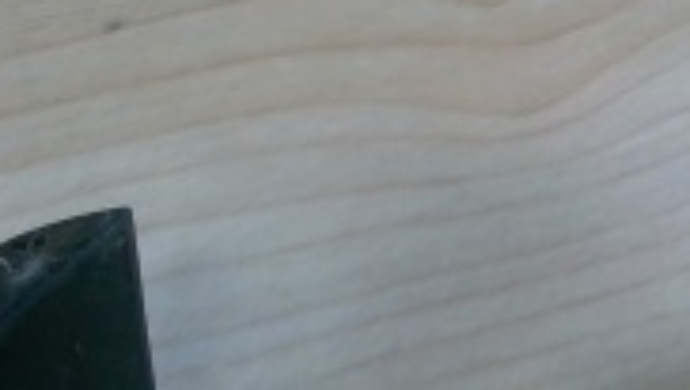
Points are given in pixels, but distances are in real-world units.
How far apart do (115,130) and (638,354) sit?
8.9 centimetres

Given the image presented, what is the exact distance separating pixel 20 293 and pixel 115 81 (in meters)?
0.076

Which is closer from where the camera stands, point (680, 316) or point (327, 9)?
point (680, 316)

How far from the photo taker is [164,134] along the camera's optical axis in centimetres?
13.8

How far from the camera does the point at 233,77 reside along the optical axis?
0.470ft

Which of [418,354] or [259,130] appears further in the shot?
[259,130]

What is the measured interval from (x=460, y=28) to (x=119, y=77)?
5.9cm

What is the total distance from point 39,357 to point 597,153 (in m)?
0.092

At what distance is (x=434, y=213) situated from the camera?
0.128m

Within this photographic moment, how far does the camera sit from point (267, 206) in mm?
130

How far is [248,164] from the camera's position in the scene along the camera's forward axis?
134 millimetres

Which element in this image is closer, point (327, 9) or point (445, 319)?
point (445, 319)

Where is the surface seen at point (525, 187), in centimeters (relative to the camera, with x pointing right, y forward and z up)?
(2.9, 13.0, 0.1)

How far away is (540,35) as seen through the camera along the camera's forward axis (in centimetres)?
14.6

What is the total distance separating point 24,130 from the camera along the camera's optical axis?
13.9 centimetres

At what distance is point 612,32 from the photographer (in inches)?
5.75

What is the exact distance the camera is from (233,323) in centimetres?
12.1

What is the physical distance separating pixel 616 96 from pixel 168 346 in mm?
83

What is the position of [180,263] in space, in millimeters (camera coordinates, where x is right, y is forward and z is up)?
(-23, 126, -10)

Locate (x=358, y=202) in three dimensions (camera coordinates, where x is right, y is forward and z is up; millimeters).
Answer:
(3, 130, -1)
